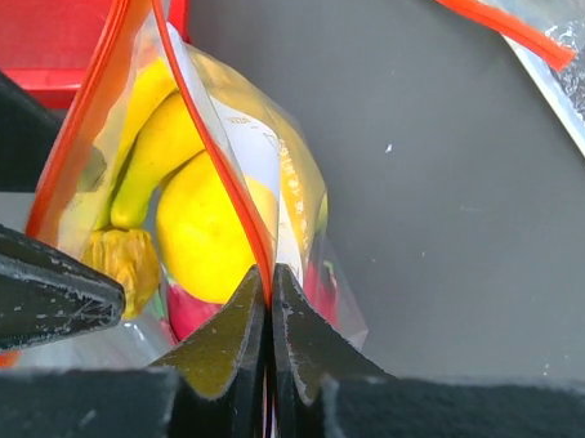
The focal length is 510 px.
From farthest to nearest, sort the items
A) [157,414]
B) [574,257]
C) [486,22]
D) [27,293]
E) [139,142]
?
[574,257] > [486,22] > [139,142] > [27,293] > [157,414]

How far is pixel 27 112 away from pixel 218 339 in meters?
0.09

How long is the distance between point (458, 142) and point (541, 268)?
0.10 metres

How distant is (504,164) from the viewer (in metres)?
0.36

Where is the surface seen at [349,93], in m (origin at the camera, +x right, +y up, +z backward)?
(0.042, 0.092, -0.368)

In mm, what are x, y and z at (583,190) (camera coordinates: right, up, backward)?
(207, 21, -360)

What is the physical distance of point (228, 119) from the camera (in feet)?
0.61

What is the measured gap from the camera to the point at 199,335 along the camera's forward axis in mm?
96

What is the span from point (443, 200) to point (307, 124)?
11.1 centimetres

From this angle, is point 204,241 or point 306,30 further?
point 306,30

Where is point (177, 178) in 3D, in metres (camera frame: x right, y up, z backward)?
(-0.048, 0.017, -0.207)

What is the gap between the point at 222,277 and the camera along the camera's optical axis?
0.20m

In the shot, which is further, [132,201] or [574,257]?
[574,257]

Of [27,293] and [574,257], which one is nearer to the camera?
[27,293]

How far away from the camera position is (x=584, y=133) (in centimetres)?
34.9

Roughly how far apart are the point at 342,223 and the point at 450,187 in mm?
82

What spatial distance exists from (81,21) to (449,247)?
0.32 metres

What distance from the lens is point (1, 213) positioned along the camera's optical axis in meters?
0.35

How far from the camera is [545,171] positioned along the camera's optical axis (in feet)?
1.19

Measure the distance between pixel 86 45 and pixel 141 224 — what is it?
223 mm

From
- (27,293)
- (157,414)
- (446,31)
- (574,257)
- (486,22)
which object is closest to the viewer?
(157,414)

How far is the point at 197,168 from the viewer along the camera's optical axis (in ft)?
0.68

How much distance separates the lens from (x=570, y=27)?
286 mm
